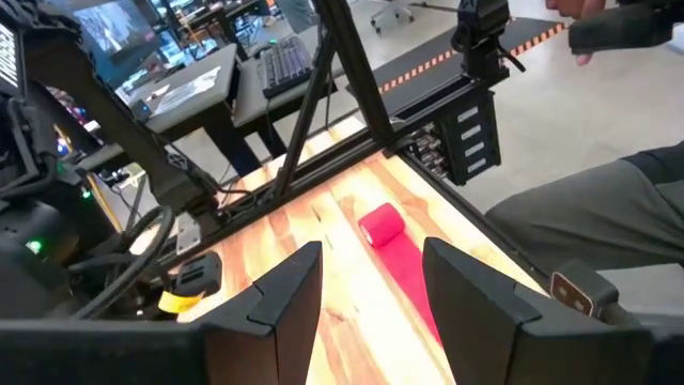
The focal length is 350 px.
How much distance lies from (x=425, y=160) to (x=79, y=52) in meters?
0.604

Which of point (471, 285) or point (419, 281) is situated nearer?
point (471, 285)

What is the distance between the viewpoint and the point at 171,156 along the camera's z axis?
22.40 inches

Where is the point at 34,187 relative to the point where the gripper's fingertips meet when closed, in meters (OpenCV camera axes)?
(-0.232, -0.025, 0.136)

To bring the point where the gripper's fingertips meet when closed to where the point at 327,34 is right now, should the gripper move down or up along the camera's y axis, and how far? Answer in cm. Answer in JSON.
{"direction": "up", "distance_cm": 27.4}

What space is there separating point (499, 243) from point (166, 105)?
995 mm

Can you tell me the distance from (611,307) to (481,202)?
4.785 feet

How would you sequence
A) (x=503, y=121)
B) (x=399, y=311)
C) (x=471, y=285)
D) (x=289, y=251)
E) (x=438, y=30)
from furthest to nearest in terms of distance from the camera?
(x=438, y=30) > (x=503, y=121) > (x=289, y=251) > (x=399, y=311) > (x=471, y=285)

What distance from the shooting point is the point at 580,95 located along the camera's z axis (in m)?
1.987

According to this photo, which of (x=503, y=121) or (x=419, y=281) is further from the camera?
(x=503, y=121)

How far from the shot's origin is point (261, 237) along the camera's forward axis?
632mm

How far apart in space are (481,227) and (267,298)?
17.47 inches

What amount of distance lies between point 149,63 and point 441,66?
7.300ft

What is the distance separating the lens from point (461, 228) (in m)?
0.473

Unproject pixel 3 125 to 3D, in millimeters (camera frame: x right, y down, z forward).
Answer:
(-253, -52, 254)

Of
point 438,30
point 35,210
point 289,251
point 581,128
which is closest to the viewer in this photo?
point 35,210

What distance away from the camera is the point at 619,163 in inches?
25.56

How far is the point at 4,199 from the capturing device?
23.6 centimetres

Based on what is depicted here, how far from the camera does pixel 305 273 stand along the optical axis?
0.077 m

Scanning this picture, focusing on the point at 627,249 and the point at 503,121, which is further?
the point at 503,121

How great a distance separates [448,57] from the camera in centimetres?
282.1

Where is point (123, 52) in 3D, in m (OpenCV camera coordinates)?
(-0.625, -0.403, 0.966)

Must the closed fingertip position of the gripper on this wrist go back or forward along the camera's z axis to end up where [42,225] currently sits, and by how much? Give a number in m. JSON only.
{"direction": "forward", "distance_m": 0.124}

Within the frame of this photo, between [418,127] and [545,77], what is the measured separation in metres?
2.073

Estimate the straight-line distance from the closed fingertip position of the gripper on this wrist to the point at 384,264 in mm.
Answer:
380

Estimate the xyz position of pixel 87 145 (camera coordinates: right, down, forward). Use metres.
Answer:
(-0.745, -0.144, 0.990)

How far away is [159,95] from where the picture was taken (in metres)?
1.161
